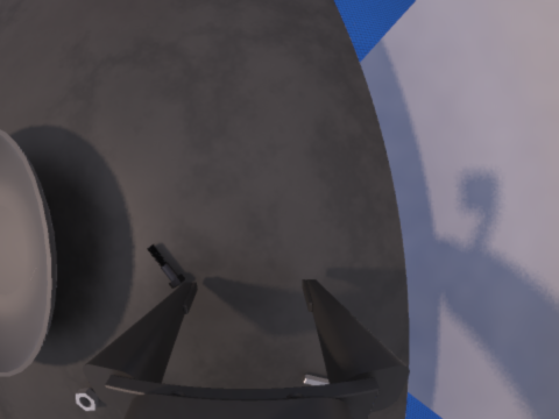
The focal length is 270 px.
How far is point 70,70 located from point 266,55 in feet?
0.510

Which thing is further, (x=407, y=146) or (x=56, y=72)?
(x=407, y=146)

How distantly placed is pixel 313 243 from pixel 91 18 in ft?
0.860

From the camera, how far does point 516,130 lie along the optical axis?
25.7cm

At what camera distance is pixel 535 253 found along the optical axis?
251 mm

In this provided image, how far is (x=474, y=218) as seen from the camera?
361 millimetres

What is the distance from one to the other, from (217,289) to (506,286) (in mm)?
416

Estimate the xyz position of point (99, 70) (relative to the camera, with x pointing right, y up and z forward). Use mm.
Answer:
(-132, 105, 152)

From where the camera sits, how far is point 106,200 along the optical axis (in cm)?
15.0

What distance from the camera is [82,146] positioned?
0.147 meters

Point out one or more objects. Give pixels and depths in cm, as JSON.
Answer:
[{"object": "nut", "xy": [85, 402], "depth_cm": 12.9}, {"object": "bolt", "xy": [167, 268], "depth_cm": 14.9}]

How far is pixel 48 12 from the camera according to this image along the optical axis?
13.9cm

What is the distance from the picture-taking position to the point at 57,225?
140 mm

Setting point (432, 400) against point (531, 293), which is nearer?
point (531, 293)

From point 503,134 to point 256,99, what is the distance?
34.7cm

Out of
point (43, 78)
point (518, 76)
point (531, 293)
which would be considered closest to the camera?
point (43, 78)

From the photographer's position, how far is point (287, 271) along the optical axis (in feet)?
0.568

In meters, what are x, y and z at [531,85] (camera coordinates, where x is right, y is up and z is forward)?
(0.323, 0.153, 0.212)
